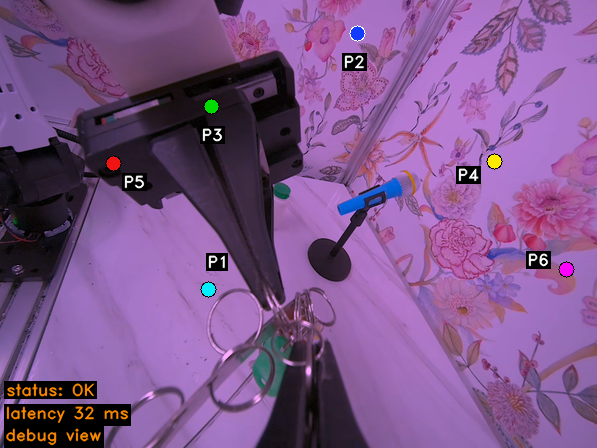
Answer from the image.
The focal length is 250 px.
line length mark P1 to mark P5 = 38.5 cm
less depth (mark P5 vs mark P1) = mark P5
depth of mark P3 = 10.9 cm
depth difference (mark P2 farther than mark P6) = 20.6 cm
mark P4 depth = 54.5 cm
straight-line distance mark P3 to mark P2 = 71.9 cm
